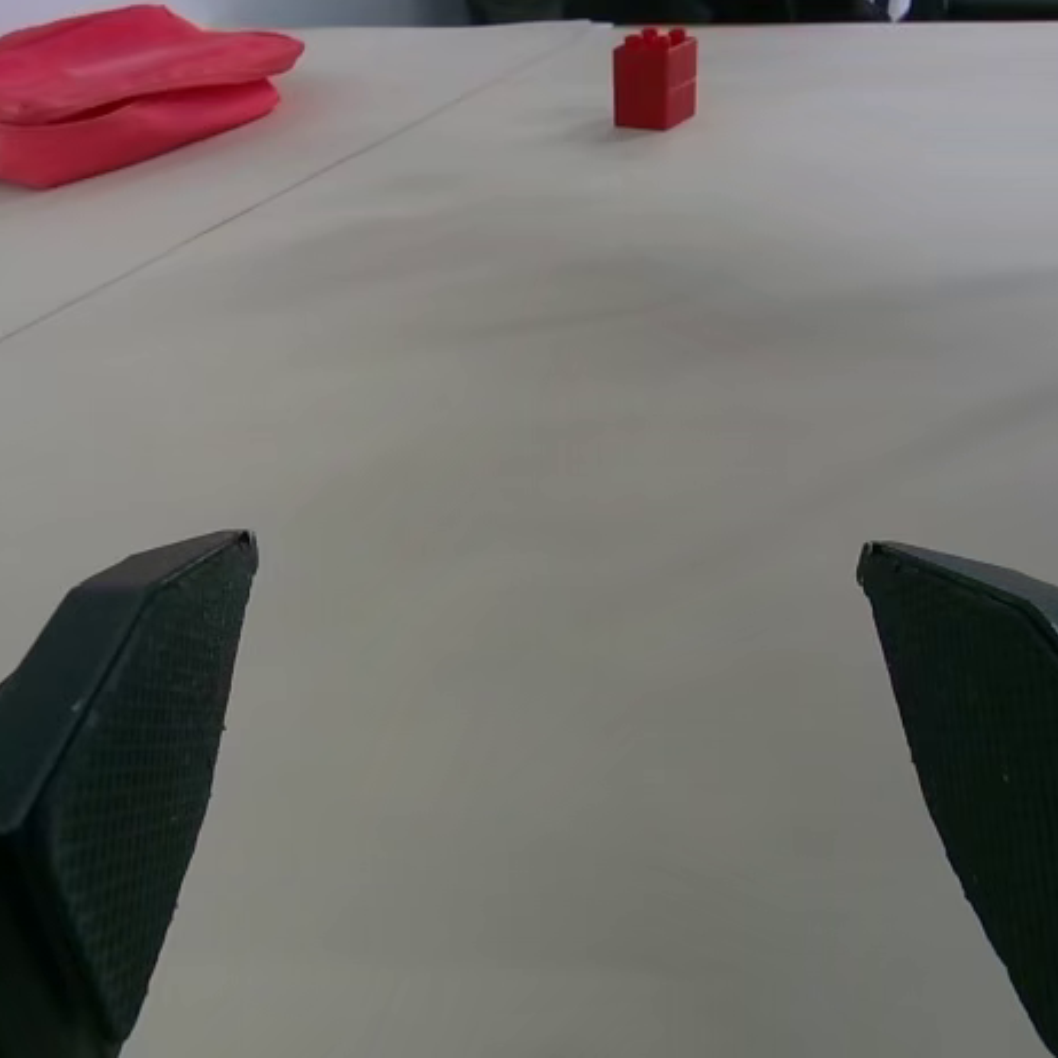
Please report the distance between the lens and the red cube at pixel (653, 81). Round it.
19 in.
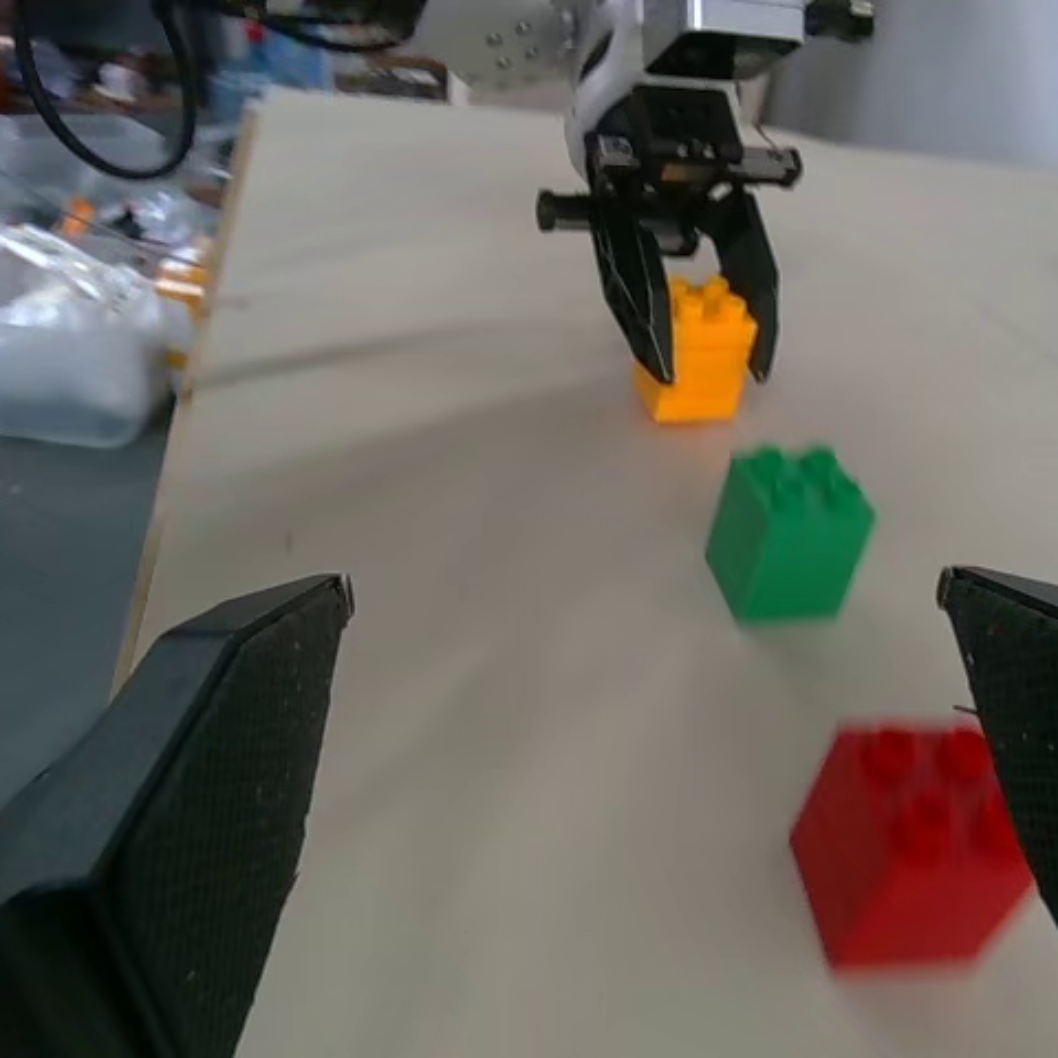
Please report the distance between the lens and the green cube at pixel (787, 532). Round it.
9 in.
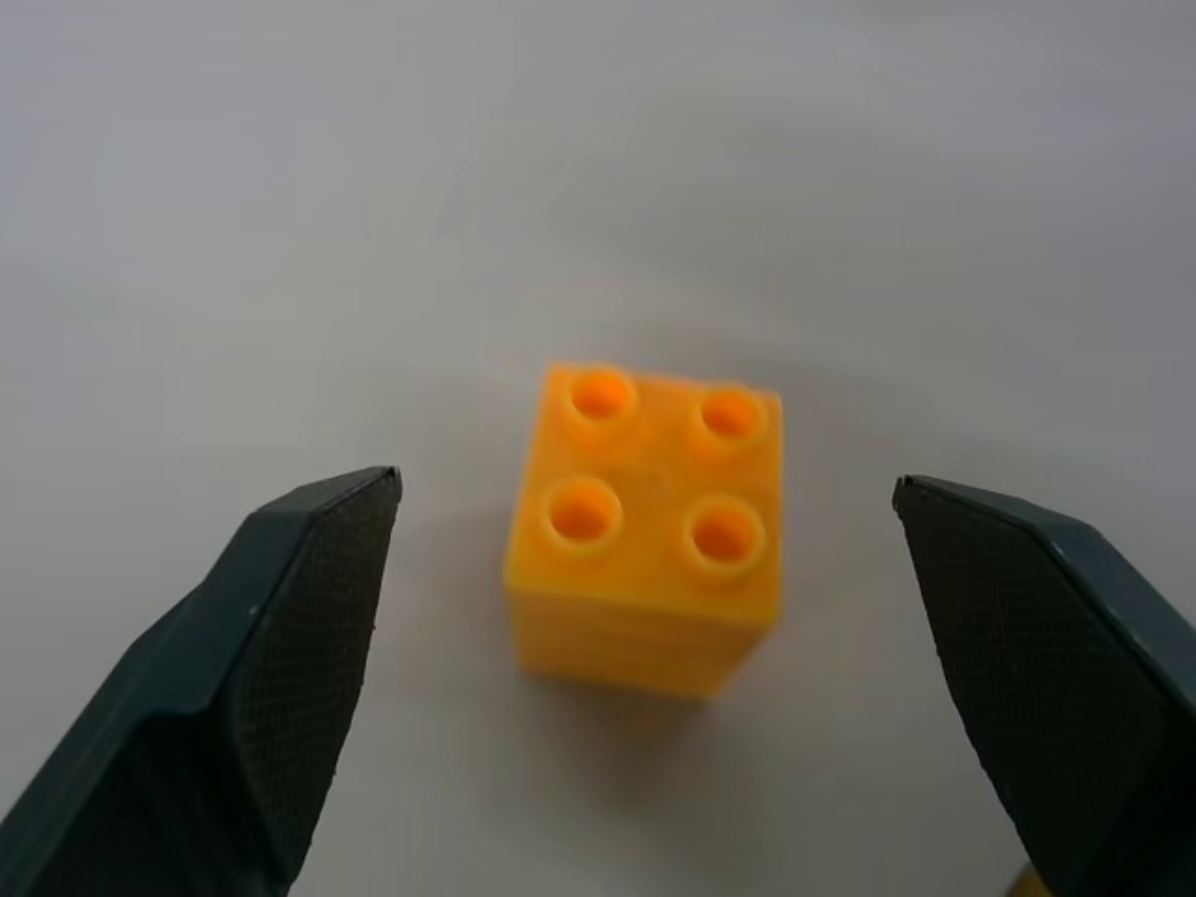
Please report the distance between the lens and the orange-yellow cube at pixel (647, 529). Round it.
4 in.
